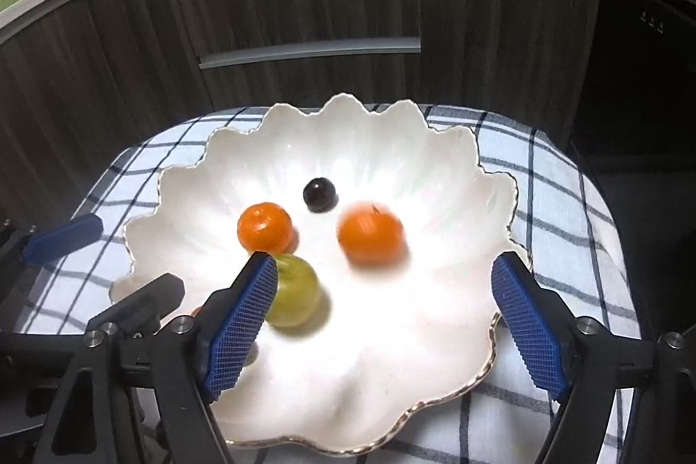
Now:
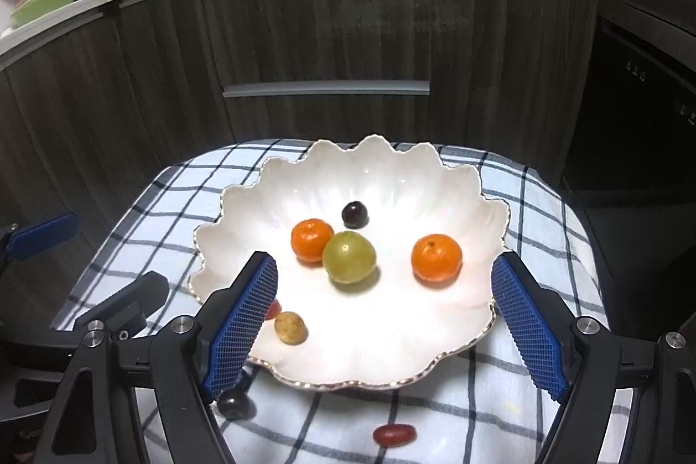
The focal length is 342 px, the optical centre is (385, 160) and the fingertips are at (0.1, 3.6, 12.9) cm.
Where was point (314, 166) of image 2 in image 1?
[270, 136]
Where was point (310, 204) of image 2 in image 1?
[268, 184]
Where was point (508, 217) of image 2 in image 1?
[515, 197]
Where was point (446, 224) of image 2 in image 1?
[434, 203]
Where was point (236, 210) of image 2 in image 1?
[177, 195]
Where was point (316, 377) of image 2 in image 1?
[254, 430]
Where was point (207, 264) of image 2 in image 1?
[136, 261]
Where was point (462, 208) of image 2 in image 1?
[455, 183]
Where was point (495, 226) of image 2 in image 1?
[499, 209]
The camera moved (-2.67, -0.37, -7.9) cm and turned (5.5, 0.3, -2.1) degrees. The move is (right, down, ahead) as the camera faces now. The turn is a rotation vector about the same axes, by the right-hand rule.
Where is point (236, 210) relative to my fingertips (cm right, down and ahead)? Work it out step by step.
Match in image 1: (177, 195)
Lens distortion: too large to triangulate
Estimated depth ≈ 32.6 cm
Right of the camera ≈ -15.3 cm
Down from the camera ≈ 5.1 cm
Offset = (right, down, depth) - fingertips = (-15.3, 5.1, 32.6) - (0.1, 3.6, 12.9) = (-15.4, 1.5, 19.7) cm
Would the fingertips close on that exact spot? no
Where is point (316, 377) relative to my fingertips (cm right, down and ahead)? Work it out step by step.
Match in image 1: (254, 430)
Lens distortion: too large to triangulate
Estimated depth ≈ 19.8 cm
Right of the camera ≈ -4.8 cm
Down from the camera ≈ 15.0 cm
Offset = (right, down, depth) - fingertips = (-4.8, 15.0, 19.8) - (0.1, 3.6, 12.9) = (-4.9, 11.4, 6.9) cm
Would the fingertips close on that exact spot? no
